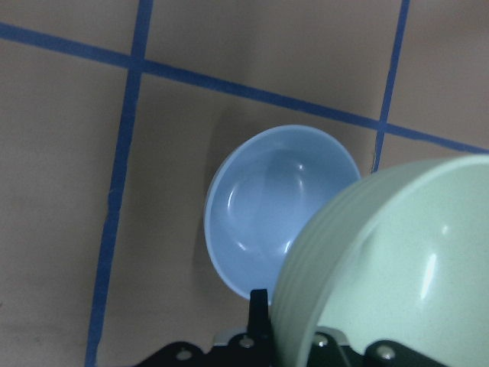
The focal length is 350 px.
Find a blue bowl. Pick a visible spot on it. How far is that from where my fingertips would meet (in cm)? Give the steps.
Where the fingertips would meet: at (274, 312), depth ≈ 16.0 cm
Blue bowl: at (272, 183), depth ≈ 31.1 cm
Forward = object depth − fingertip depth = 31.1 − 16.0 = 15.1 cm
Right of the fingertips ≈ 1.0 cm
Down from the fingertips ≈ -5.8 cm
Straight-line distance = √(forward² + right² + down²) = √(15.1² + 1.0² + (-5.8)²) = 16.2 cm
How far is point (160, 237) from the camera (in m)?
0.288
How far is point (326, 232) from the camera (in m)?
0.121
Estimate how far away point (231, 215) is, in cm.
30.0
